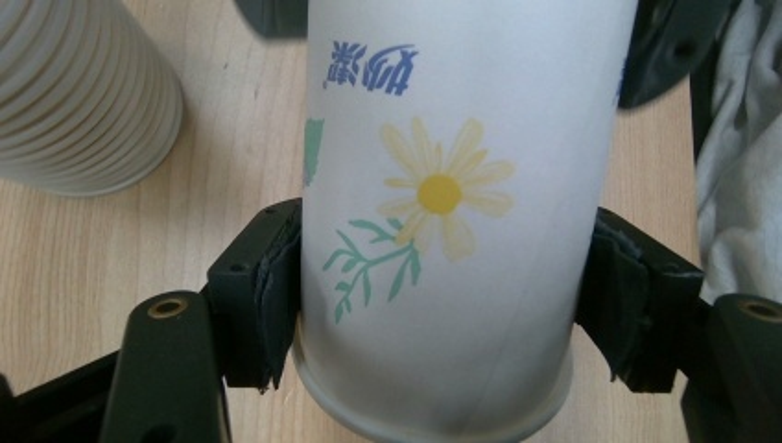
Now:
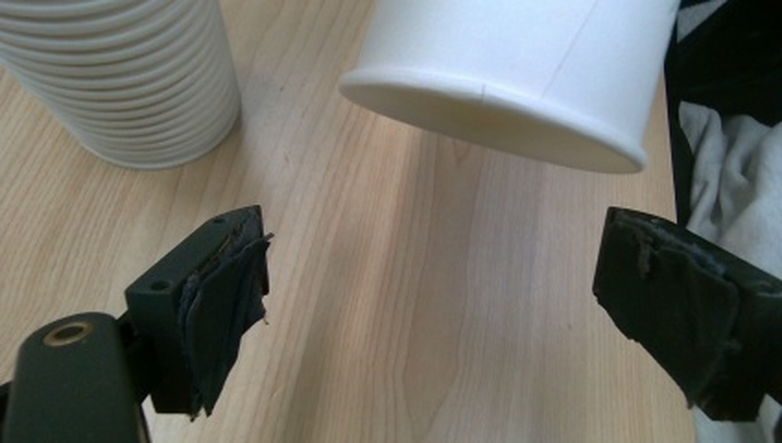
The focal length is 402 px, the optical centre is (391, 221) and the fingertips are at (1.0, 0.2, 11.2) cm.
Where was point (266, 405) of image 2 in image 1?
[280, 409]
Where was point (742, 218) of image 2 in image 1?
[768, 134]
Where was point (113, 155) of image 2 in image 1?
[61, 189]
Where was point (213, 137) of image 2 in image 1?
[163, 145]
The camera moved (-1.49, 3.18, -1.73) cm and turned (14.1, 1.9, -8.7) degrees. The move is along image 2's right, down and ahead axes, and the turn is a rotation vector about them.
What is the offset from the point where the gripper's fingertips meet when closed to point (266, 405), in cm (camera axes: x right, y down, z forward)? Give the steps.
In image 1: (280, 409)
Lens distortion: small
Without the rotation = (280, 409) rotated by (-14.1, -1.9, 8.7) degrees = (206, 526)
Shift in y = 526 - 405 = 121 px
Pixels from centre = 526 - 221 = 305 px
Depth = (focal length * move down - pixels from centre * move ahead) / shift = (402 * 3.18 - 305 * (-1.73)) / 121 = (1278.36 - (-527.65)) / 121 = 1806.01 / 121 = 14.9 cm
Right of the camera = (x - centre x) * depth / focal length = (266 - 391) * 14.9 / 402 = -4.6 cm
Down from the camera = (y - centre y) * depth / focal length = (405 - 221) * 14.9 / 402 = 6.8 cm
From the fingertips = (right, down, depth) - fingertips = (-4.6, 6.8, 14.9) - (1.0, 0.2, 11.2) = (-5.6, 6.6, 3.7) cm
Would closing now pinch that exact spot? no
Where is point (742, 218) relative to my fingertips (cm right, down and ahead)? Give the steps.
In image 1: (768, 134)
Lens distortion: small
Without the rotation = (768, 134) rotated by (-14.1, -1.9, 8.7) degrees = (743, 290)
Shift in y = 290 - 218 = 72 px
Pixels from centre = 290 - 221 = 69 px
Depth = (focal length * move down - pixels from centre * move ahead) / shift = (402 * 3.18 - 69 * (-1.73)) / 72 = (1278.36 - (-119.37)) / 72 = 1397.73 / 72 = 19.4 cm
Right of the camera ≈ 17.2 cm
Down from the camera ≈ -0.2 cm
From the fingertips = (right, down, depth) - fingertips = (17.2, -0.2, 19.4) - (1.0, 0.2, 11.2) = (16.2, -0.4, 8.2) cm
Would closing now pinch that exact spot? no
